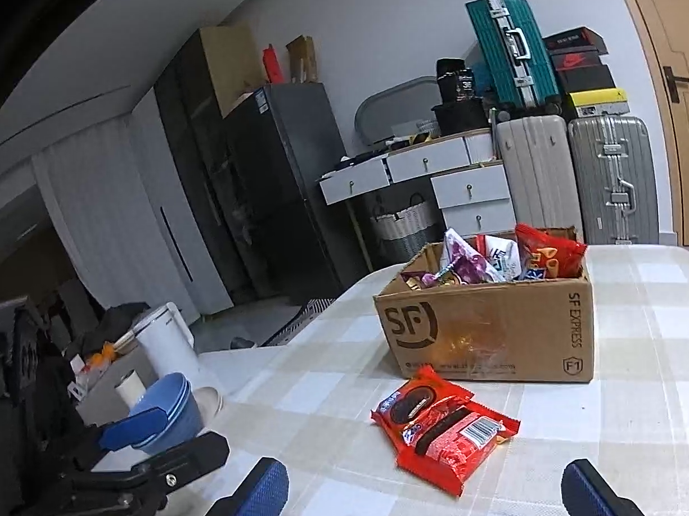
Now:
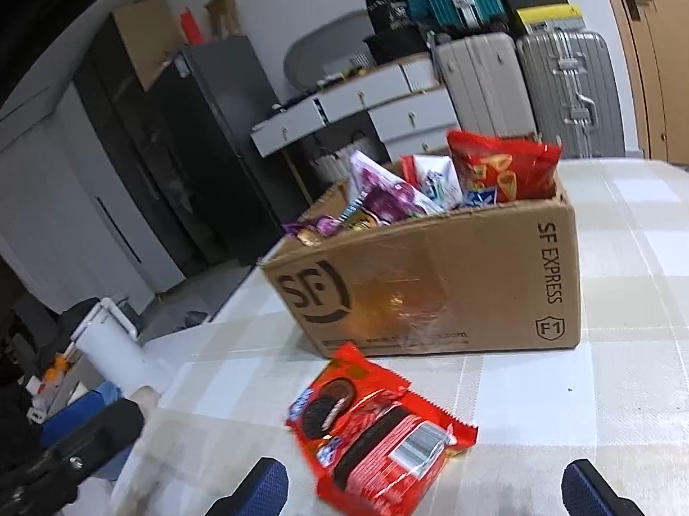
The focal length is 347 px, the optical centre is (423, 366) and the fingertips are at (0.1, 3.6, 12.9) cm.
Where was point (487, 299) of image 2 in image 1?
[532, 341]
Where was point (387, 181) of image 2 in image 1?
[469, 253]
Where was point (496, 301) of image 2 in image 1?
[538, 343]
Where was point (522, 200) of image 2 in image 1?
[561, 277]
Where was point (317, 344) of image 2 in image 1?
[400, 366]
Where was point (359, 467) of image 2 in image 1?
[437, 439]
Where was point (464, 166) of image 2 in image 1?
[525, 251]
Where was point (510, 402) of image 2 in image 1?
[541, 413]
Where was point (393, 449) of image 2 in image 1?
[463, 429]
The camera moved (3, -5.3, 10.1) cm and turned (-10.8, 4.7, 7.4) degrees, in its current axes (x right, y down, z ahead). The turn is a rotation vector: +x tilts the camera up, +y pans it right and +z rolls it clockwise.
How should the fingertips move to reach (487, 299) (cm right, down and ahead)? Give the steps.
Match in image 1: (532, 341)
Lens distortion: small
With the camera's turn undone = (532, 341) rotated by (10.8, -4.7, -7.4) degrees = (496, 263)
Shift in y = 263 - 299 = -36 px
Pixels from centre = 263 - 366 = -103 px
Depth = (focal length × move down - pixels from centre × move ahead) / shift = (347 × (-5.3) - (-103) × 10.1) / (-36) = (-1839.1 - (-1040.3)) / (-36) = -798.8 / (-36) = 22.2 cm
Right of the camera ≈ 4.2 cm
Down from the camera ≈ -4.4 cm
Offset = (right, down, depth) - fingertips = (4.2, -4.4, 22.2) - (0.1, 3.6, 12.9) = (4.1, -8.0, 9.3) cm
If I closed now, would that point be between the fingertips? no
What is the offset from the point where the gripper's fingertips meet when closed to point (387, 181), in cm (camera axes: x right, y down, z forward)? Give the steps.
Match in image 1: (469, 253)
Lens distortion: too large to triangulate
Depth ≈ 23.7 cm
Right of the camera ≈ -2.8 cm
Down from the camera ≈ -14.2 cm
Offset = (right, down, depth) - fingertips = (-2.8, -14.2, 23.7) - (0.1, 3.6, 12.9) = (-2.9, -17.8, 10.8) cm
If I closed now, would that point be between the fingertips? no
